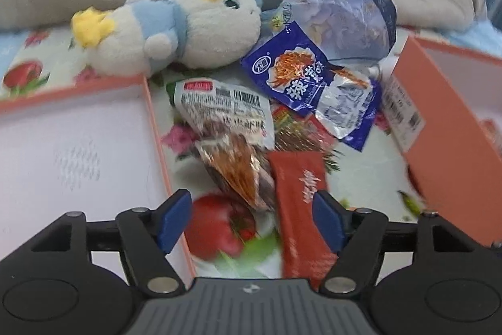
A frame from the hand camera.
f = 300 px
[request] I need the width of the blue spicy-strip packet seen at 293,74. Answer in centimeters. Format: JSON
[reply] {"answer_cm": 10.5}
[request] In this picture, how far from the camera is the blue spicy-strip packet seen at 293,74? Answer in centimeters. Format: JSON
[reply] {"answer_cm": 38.2}
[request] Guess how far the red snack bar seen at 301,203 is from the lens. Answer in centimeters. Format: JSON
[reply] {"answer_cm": 26.5}
